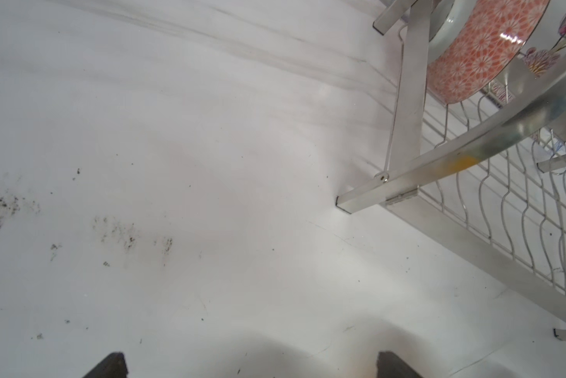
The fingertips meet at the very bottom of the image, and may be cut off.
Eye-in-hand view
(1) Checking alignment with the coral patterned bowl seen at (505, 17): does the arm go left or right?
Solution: right
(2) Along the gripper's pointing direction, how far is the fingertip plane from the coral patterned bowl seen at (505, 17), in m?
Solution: 0.207 m
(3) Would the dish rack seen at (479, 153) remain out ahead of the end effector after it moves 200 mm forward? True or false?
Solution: false
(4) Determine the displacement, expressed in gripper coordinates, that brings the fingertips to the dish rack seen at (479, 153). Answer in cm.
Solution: 13.7 cm to the right; 5.1 cm up; 9.5 cm forward
